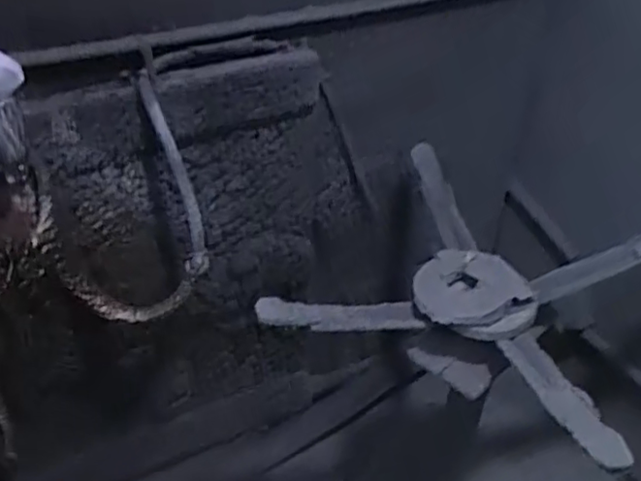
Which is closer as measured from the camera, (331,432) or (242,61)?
(242,61)

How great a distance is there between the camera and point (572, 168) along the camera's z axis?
5.329 ft

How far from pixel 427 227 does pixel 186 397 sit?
2.156ft

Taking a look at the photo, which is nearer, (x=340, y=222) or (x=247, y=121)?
(x=247, y=121)

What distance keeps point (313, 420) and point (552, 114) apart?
0.959 meters

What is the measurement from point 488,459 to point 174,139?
1231 mm

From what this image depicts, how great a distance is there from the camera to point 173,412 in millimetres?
1467

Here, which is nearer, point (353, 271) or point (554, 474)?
point (353, 271)

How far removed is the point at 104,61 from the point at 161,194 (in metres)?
0.242

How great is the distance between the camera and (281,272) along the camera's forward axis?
4.341 feet

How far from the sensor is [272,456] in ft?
5.281

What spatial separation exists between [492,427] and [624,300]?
1.738 ft

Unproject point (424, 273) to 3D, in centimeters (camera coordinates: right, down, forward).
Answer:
(17.2, 5.6, 108.2)

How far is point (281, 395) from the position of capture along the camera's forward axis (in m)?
1.615

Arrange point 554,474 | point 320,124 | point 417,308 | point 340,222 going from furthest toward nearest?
point 554,474, point 340,222, point 320,124, point 417,308

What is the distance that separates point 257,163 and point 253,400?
0.671 metres

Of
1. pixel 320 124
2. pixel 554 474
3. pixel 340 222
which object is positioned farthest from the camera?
pixel 554 474

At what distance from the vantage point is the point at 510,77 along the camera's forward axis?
56.82 inches

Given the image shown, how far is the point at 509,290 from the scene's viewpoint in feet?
3.318

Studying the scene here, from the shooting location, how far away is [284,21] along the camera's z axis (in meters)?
1.098

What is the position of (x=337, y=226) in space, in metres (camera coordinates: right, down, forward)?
(0.035, -0.029, 1.334)

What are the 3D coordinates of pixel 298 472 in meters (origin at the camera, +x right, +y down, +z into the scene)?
(-0.057, 0.588, 1.635)

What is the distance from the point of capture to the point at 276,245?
1280mm
